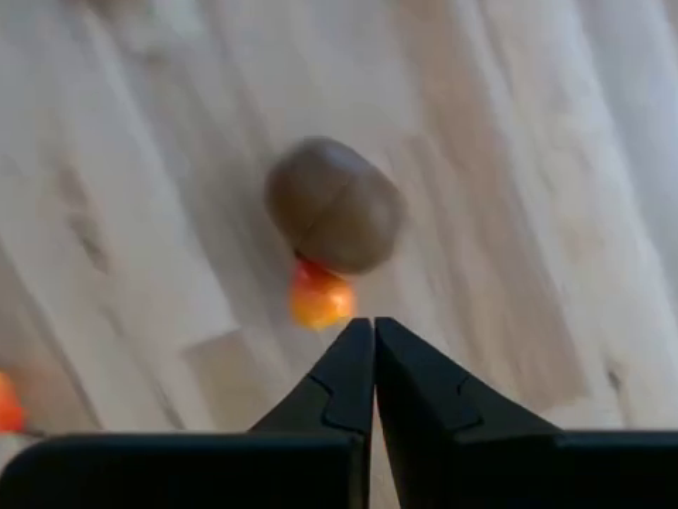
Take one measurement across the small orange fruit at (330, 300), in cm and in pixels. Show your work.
Actual span ≈ 3.2 cm
Opposite edges: (289, 289), (355, 307)
Span in pixels = √((355 - 289)² + (307 - 289)²) = 68 px
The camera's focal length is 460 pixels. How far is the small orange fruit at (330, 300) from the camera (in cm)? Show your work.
Depth = focal length · actual span / span in pixels = 460 · 3.2 / 68 = 21.6 cm
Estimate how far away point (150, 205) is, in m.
0.233
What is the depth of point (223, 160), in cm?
23.2
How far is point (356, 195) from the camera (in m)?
0.198
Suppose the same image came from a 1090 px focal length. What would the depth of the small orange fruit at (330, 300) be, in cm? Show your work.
Depth = focal length · actual span / span in pixels = 1090 · 3.2 / 68 = 51.3 cm
